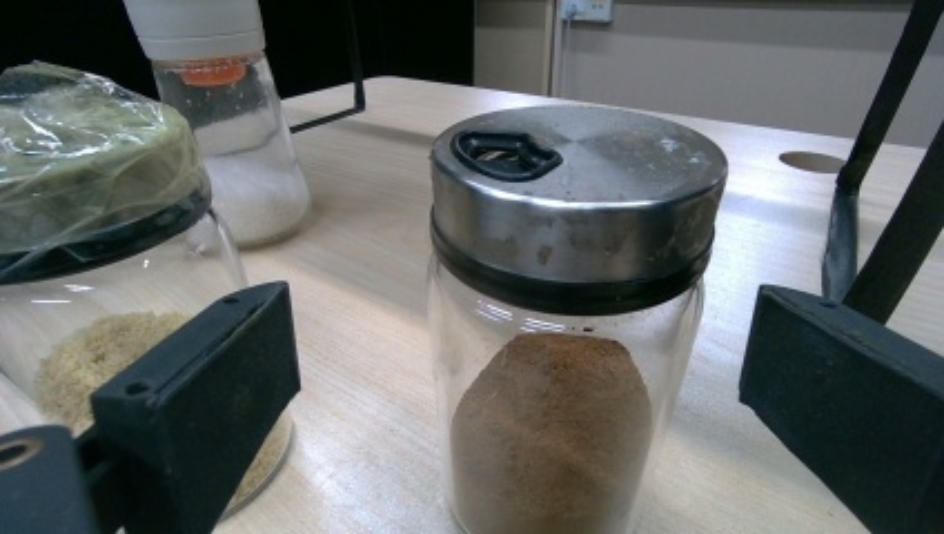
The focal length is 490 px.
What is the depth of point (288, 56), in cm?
96.3
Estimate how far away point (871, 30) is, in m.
1.193
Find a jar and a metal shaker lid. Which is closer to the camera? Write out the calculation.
Jar: pixel (201, 36), depth ≈ 22.0 cm
Metal shaker lid: pixel (577, 188), depth ≈ 7.6 cm
Compare the depths: 7.6 < 22.0
Closer to the camera: metal shaker lid
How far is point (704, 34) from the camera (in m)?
1.422
